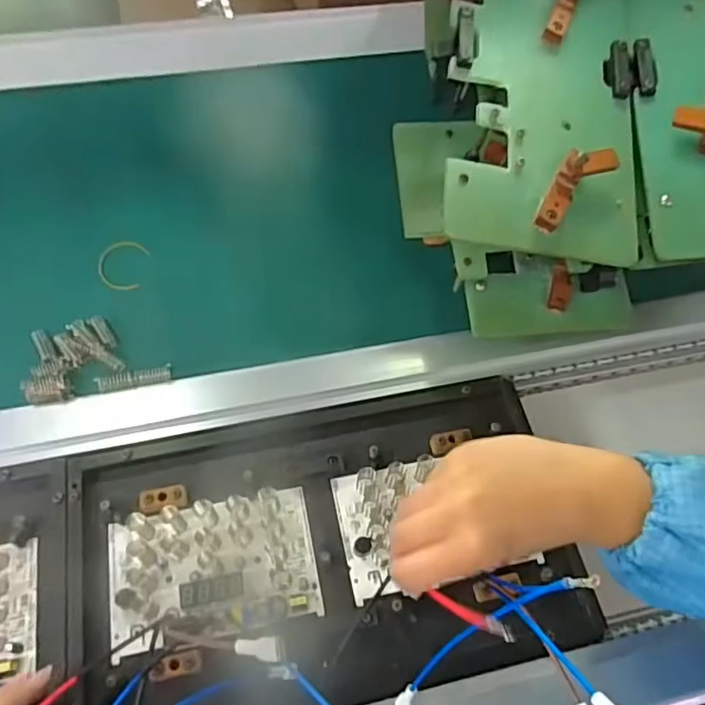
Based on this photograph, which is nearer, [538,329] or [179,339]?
[538,329]

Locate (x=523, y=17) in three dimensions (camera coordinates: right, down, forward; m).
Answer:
(0.123, -0.236, 0.431)

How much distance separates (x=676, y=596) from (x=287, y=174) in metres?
0.46

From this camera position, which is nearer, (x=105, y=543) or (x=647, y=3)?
(x=105, y=543)

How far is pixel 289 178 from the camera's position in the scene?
1.849 ft

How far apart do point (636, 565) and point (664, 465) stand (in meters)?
0.06

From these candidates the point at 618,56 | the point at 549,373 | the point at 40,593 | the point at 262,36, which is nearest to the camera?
the point at 40,593

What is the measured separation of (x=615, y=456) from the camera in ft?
1.04

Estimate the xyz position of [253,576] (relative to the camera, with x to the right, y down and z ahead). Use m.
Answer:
(-0.067, 0.154, 0.390)

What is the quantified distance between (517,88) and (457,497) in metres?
0.29

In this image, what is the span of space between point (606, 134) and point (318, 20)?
30.2 centimetres

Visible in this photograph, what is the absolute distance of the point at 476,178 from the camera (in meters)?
0.39

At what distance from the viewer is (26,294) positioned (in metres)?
0.50

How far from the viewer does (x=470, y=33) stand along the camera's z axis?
0.41m

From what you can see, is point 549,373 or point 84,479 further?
point 549,373

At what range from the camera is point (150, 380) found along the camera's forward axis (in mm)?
459

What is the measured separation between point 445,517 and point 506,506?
32 mm

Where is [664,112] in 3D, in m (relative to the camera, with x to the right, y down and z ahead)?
(0.224, -0.170, 0.424)

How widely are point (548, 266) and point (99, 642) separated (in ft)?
1.38

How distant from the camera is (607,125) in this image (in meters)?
0.41

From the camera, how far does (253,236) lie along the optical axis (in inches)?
21.48

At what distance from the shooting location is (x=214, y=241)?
53.6 centimetres

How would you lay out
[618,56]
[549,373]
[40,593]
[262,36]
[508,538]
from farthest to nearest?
[262,36] → [549,373] → [618,56] → [40,593] → [508,538]
